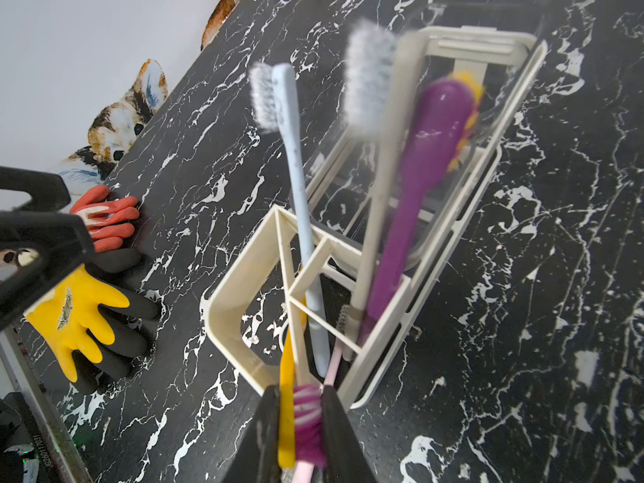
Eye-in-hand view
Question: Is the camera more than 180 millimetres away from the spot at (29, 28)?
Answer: Yes.

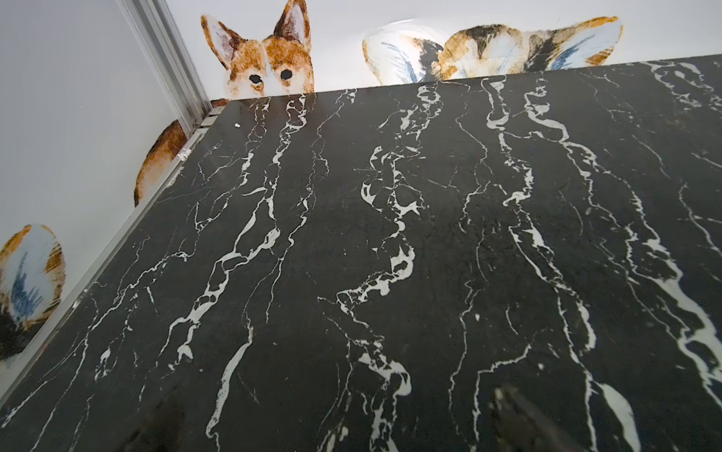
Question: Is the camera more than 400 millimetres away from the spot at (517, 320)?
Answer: No.

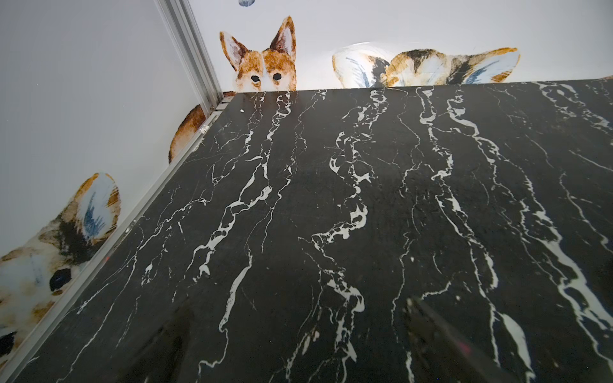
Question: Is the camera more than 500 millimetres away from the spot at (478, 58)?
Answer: No.

